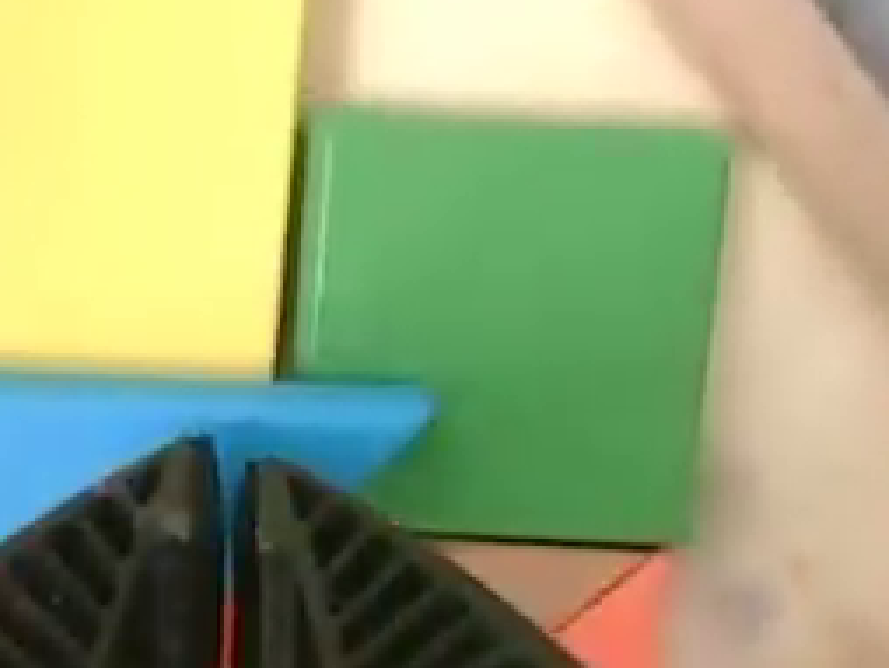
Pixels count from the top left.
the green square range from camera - 136 millimetres
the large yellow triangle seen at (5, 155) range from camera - 138 millimetres
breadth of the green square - 36 millimetres
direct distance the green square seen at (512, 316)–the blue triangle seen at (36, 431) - 42 millimetres
